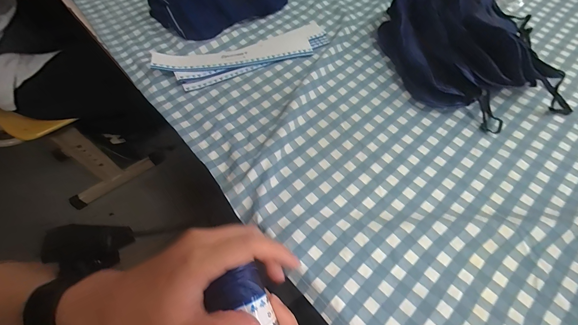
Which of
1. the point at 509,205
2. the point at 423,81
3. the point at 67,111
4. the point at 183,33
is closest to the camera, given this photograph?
the point at 509,205

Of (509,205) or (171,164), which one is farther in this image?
(171,164)

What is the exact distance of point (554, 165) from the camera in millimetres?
281

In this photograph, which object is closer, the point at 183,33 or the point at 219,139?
the point at 219,139

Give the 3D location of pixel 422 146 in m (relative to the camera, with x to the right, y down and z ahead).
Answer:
(0.147, -0.017, 0.297)

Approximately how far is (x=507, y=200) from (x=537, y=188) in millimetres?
37

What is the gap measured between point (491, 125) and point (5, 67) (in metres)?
1.01

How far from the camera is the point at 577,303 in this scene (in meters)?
0.21

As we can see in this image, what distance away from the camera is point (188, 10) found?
393 mm

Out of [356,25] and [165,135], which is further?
[165,135]

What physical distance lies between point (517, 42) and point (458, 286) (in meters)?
0.25

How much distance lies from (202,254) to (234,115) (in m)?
0.18

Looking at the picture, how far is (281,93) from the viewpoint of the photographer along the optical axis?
0.35 metres

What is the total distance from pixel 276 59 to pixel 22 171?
1.46 m

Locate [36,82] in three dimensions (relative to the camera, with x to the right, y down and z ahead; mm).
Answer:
(-668, -212, 715)

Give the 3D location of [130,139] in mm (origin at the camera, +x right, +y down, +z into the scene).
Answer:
(-658, -96, 1125)

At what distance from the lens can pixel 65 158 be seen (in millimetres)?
1273

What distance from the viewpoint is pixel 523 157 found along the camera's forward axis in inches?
11.26

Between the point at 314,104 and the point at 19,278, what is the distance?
0.35 m

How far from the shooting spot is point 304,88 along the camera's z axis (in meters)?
0.33

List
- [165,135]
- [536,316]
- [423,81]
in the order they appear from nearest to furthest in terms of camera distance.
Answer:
[536,316]
[423,81]
[165,135]

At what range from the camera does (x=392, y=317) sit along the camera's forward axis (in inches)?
8.33

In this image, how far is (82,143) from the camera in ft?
3.06
